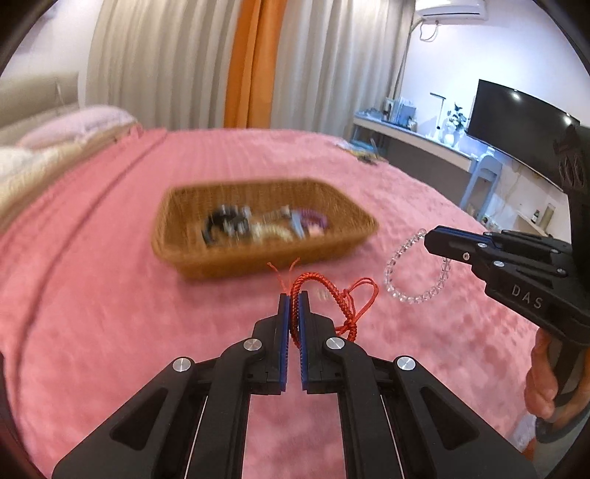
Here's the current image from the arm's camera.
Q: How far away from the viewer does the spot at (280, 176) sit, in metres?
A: 0.575 m.
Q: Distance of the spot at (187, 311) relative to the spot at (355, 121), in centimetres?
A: 232.0 cm.
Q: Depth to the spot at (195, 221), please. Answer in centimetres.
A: 34.5 cm.
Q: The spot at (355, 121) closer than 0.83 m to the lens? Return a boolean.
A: False
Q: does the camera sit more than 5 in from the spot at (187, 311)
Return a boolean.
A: True
